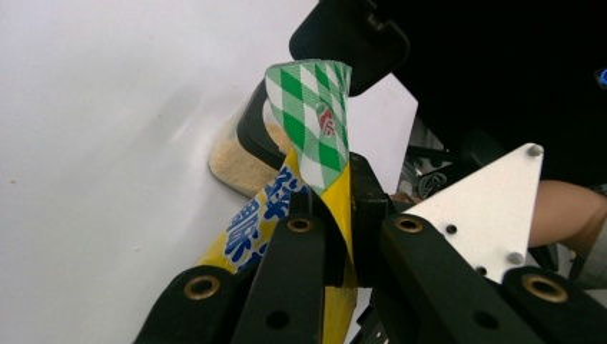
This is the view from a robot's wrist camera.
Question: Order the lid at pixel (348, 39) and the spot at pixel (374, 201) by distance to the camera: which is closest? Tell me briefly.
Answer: the spot at pixel (374, 201)

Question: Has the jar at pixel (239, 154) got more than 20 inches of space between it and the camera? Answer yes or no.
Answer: no

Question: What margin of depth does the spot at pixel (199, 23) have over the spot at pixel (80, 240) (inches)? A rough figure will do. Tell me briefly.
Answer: It's 4 inches farther away.

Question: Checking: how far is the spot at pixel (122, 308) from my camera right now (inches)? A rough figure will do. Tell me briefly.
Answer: Roughly 8 inches.

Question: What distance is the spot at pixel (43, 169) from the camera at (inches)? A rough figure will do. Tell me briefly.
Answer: 8 inches or so.

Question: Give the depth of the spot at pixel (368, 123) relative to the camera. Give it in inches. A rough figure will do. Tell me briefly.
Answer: It's roughly 17 inches from the lens.

